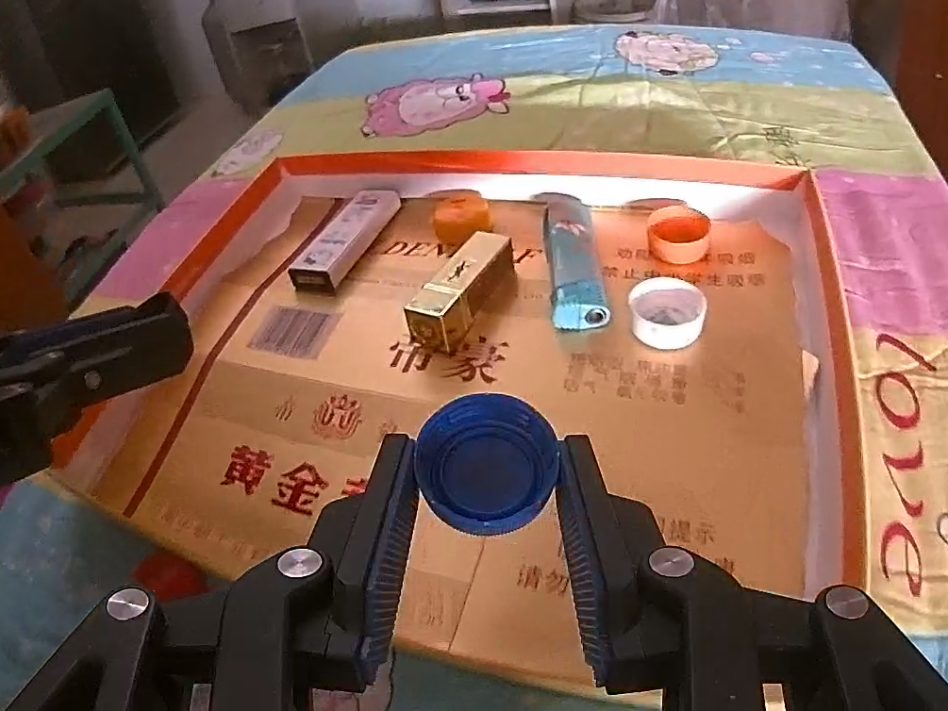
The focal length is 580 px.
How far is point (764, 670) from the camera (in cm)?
6.3
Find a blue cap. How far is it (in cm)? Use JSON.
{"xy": [489, 473], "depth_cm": 11.6}
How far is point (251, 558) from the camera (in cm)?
18.1
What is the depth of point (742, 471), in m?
0.174
